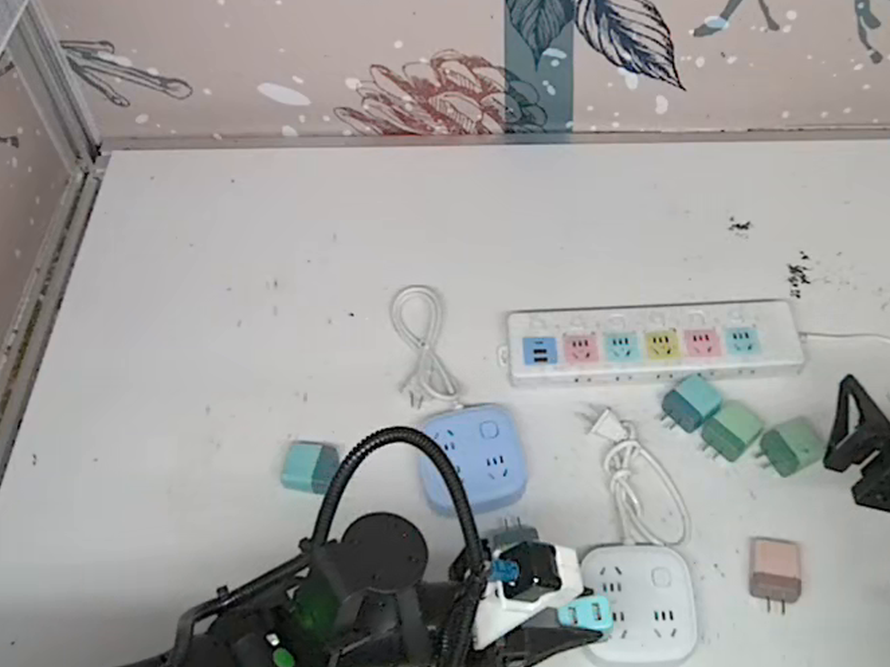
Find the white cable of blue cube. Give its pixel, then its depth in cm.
(418, 310), 106.5 cm
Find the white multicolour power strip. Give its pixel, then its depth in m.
(658, 344), 1.006 m
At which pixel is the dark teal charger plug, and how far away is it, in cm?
(694, 399), 96.9 cm
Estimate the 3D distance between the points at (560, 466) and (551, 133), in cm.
47.9
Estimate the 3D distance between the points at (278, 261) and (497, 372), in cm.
29.7
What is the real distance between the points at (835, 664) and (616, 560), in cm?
20.3
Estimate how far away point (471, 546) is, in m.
0.631
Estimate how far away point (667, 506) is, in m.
0.921
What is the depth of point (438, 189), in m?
1.202
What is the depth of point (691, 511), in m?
0.919
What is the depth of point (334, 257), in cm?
113.2
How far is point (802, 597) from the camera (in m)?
0.860
